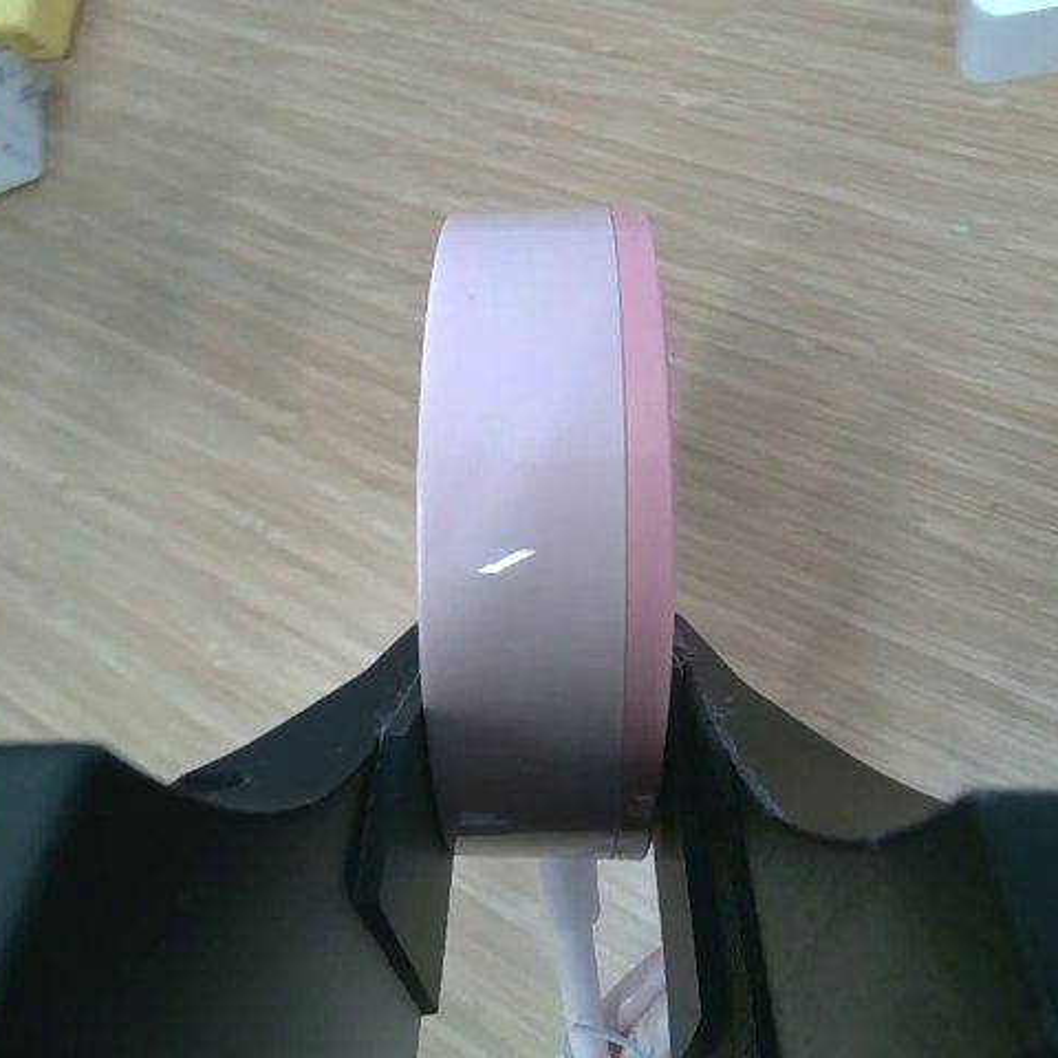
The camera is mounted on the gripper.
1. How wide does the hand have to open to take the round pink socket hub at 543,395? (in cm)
2.7 cm.
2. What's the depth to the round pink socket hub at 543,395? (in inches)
3.7 in.
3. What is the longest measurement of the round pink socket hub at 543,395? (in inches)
3.2 in.
